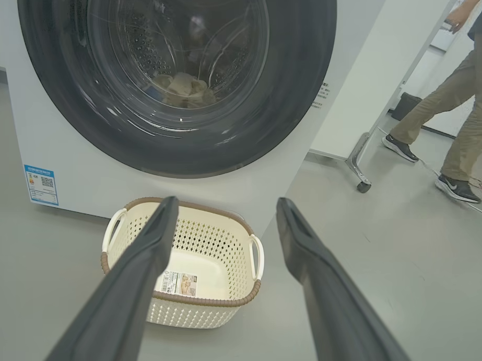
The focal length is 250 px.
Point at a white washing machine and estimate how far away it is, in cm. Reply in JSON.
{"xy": [169, 77], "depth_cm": 48.0}
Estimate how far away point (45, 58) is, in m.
0.38
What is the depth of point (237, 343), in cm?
47.8
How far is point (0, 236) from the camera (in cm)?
52.0
